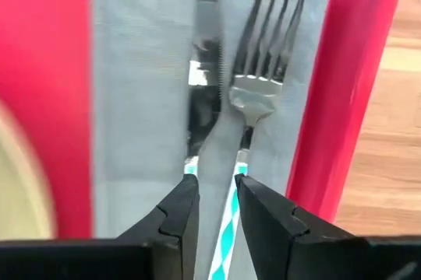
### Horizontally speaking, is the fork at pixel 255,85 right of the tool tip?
yes

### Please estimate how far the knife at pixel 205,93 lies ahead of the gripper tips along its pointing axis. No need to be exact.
48 mm

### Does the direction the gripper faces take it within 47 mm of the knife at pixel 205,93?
yes

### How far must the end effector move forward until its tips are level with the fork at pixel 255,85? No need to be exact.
48 mm

